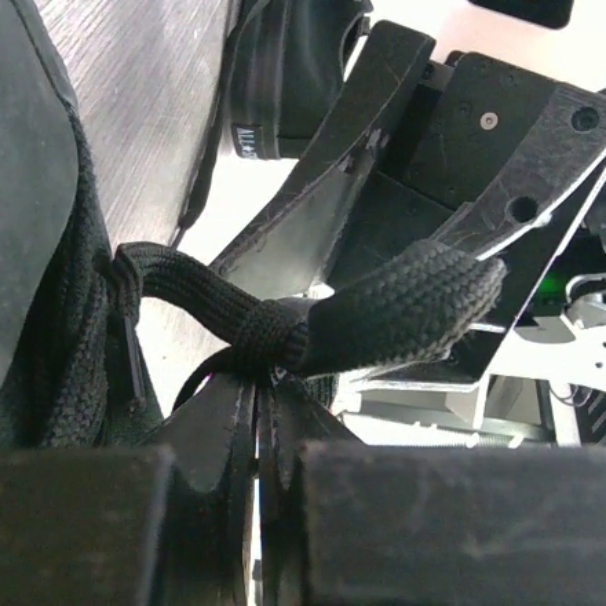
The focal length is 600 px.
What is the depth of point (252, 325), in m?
0.113
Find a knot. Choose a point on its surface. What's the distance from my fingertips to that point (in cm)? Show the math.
Where the fingertips would meet: at (251, 350), depth ≈ 14.9 cm
Knot: at (270, 338), depth ≈ 11.1 cm
Ahead = object depth − fingertip depth = 11.1 − 14.9 = -3.8 cm
Right of the fingertips ≈ 0.4 cm
Down from the fingertips ≈ -0.7 cm
Distance = √(ahead² + right² + down²) = √((-3.8)² + 0.4² + (-0.7)²) = 3.9 cm
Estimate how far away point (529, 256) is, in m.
0.189
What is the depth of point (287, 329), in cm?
11.1
